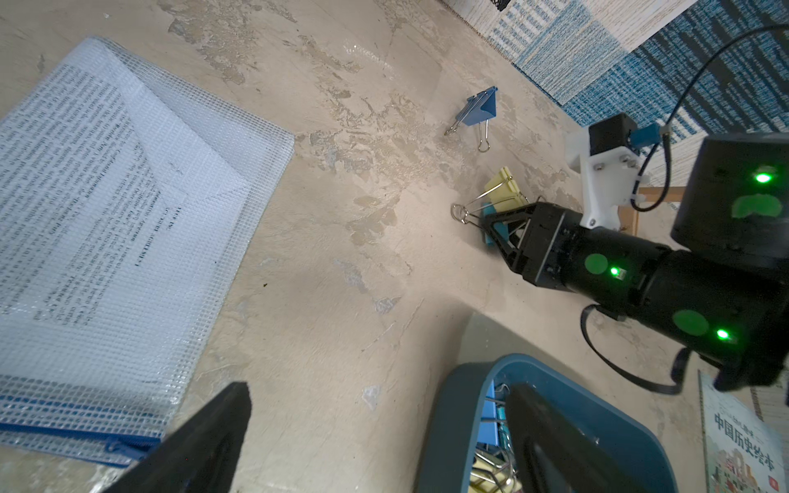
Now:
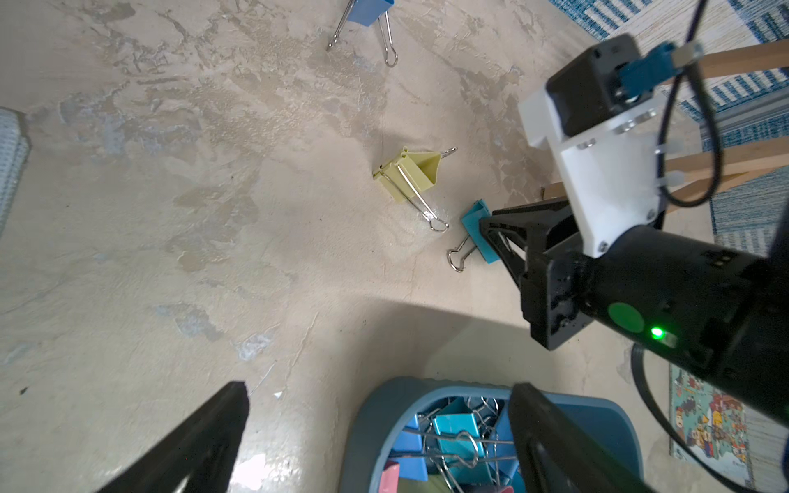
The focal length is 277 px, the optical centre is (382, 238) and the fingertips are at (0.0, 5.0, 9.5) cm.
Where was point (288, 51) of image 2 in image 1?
[423, 131]
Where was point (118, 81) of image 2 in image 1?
[338, 128]
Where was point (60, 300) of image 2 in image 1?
[291, 238]
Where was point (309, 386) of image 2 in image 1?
[413, 348]
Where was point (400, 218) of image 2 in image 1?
[481, 251]
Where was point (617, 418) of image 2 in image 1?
[648, 440]
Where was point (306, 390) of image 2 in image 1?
[411, 350]
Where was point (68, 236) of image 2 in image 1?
[301, 204]
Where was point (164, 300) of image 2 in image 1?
[340, 257]
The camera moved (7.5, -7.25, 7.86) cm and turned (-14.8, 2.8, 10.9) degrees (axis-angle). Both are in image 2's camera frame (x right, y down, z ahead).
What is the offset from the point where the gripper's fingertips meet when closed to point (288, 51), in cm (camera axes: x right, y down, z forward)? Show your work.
Same point in image 1: (423, 131)
Lens distortion: small
Corrected for the turn = (423, 131) rotated by (14.8, -2.8, -10.9) degrees = (383, 33)
Parallax in x = 383 − 288 = 95 px
Pixels from centre = 383 − 382 = 1 px
Depth = (focal length × move right − pixels from centre × move ahead) ÷ parallax = (277 × 7.5 − 1 × 7.86) ÷ 95 = (2077.5 − 7.86) ÷ 95 = 2069.64 ÷ 95 = 21.8 cm
Right of the camera ≈ -7.4 cm
Down from the camera ≈ -13.9 cm
Offset = (right, down, depth) − fingertips = (-7.4, -13.9, 21.8) − (0.0, 5.0, 9.5) = (-7.4, -18.9, 12.3) cm
Between the fingers? no
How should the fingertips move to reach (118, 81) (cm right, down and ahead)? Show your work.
Same point in image 1: (338, 128)
Lens distortion: small
Corrected for the turn = (338, 128) rotated by (14.8, -2.8, -10.9) degrees = (285, 46)
Parallax in x = 285 − 118 = 167 px
Pixels from centre = 285 − 382 = -97 px
Depth = (focal length × move right − pixels from centre × move ahead) ÷ parallax = (277 × 7.5 − (-97) × 7.86) ÷ 167 = (2077.5 − (-762.42)) ÷ 167 = 2839.92 ÷ 167 = 17.0 cm
Right of the camera ≈ -16.2 cm
Down from the camera ≈ -9.1 cm
Offset = (right, down, depth) − fingertips = (-16.2, -9.1, 17.0) − (0.0, 5.0, 9.5) = (-16.2, -14.1, 7.5) cm
Between the fingers? no
